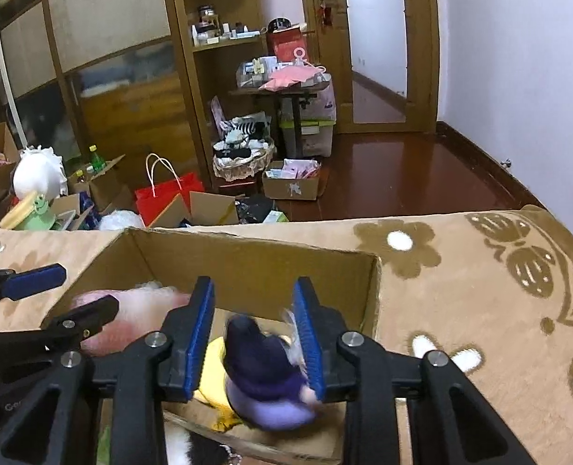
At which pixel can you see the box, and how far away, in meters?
[255, 261], 0.236 meters

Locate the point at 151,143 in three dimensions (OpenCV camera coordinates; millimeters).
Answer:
(-680, -448, 1296)

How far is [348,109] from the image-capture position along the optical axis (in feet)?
5.65

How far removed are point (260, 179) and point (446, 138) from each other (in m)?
1.43

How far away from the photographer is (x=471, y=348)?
222 mm

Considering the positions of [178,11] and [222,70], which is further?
[222,70]

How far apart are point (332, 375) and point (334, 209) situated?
116.9 centimetres

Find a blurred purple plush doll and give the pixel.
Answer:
(264, 382)

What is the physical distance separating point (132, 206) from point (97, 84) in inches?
26.69

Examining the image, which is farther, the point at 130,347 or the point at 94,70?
the point at 94,70

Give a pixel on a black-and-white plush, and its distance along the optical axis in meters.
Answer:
(199,451), 0.158 meters

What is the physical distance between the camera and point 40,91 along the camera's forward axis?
1008mm

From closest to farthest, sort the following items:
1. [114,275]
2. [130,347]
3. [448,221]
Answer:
[130,347] < [114,275] < [448,221]

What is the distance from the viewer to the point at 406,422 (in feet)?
0.61

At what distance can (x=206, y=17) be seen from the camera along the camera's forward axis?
3.355ft

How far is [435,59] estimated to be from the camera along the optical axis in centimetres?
148.6

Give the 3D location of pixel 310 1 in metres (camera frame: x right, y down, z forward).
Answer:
(0.185, -1.331, 1.277)

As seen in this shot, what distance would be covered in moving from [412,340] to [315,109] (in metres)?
1.30

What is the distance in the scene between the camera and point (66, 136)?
1246 mm

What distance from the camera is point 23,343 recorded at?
85mm
